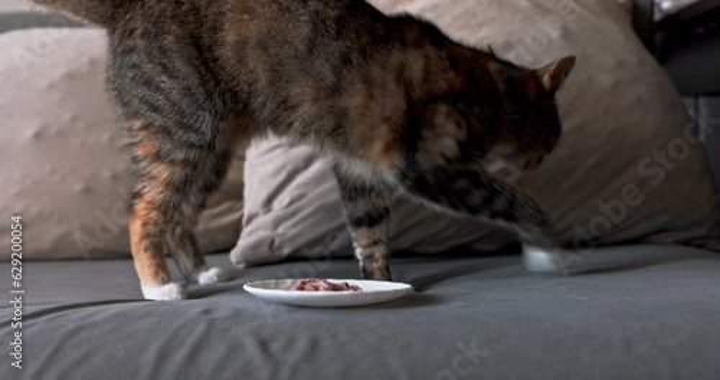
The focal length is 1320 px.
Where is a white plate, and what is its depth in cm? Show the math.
Location: (329, 298)
Opposite edges: (242, 287), (411, 291)
Apparent size = √((411 − 242)² + (291 − 287)²) = 169 px
Real size ≈ 15.5 cm
Distance from the camera = focal length × real size / apparent size = 1320 × 15.5 / 169 = 121.1 cm
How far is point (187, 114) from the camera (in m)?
1.374
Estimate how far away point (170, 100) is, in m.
1.374
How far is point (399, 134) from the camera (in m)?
1.378
